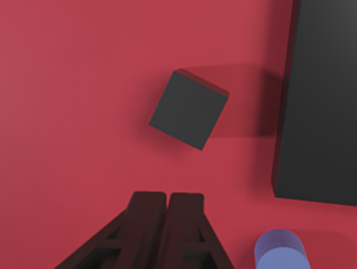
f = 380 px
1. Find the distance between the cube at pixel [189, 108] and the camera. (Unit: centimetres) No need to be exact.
19 centimetres
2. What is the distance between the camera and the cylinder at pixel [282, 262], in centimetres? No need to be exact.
21 centimetres
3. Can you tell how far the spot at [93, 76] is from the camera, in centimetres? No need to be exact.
23 centimetres
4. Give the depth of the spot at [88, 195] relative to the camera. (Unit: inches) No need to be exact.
10 inches
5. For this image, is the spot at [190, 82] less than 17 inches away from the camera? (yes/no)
yes
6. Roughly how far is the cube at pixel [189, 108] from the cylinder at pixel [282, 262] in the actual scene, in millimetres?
101 millimetres
